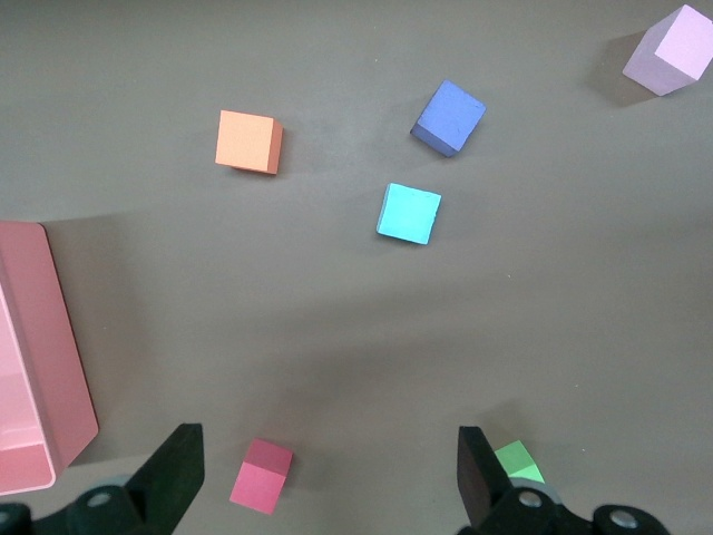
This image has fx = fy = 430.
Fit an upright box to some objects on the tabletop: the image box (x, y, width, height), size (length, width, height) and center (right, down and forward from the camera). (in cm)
- pink cube: [229, 439, 64, 76], [6.7, 5.9, 5.8], [-12.5, 27.5, 57.6] cm

